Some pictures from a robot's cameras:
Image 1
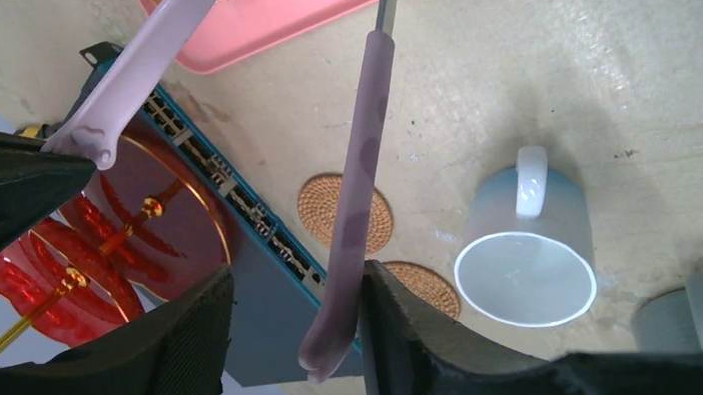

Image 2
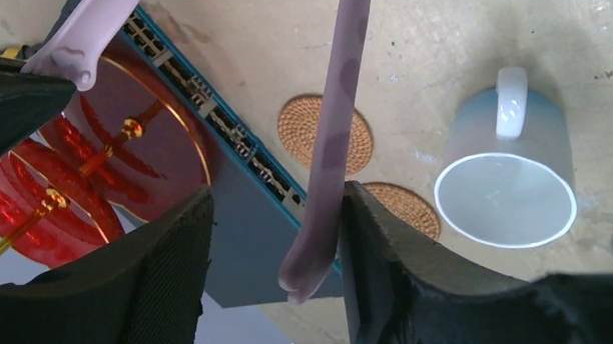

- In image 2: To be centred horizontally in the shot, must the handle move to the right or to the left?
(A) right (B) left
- B
